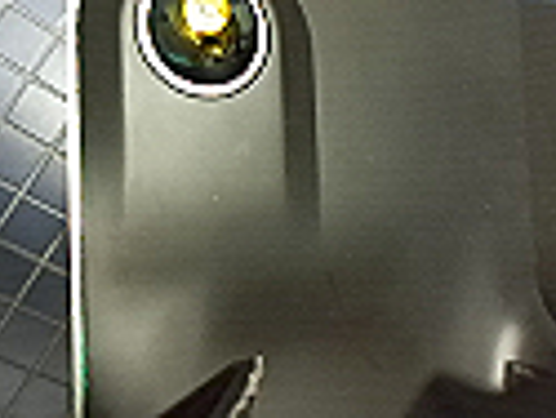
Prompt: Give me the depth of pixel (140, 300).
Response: 165 millimeters

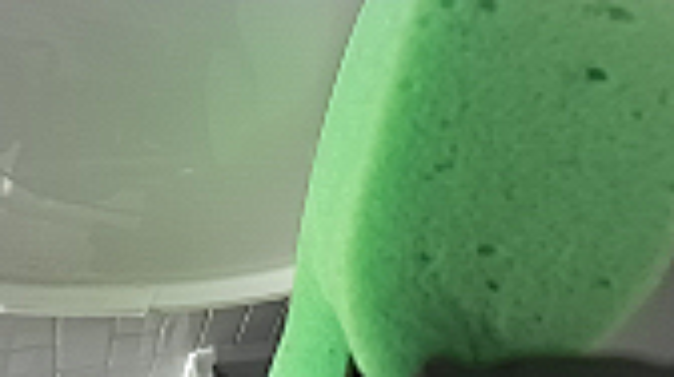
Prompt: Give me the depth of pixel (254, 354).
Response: 798 millimeters

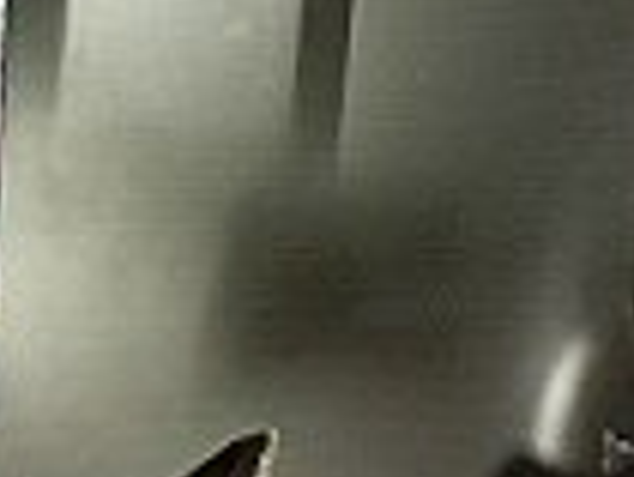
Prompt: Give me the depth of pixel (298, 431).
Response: 181 millimeters

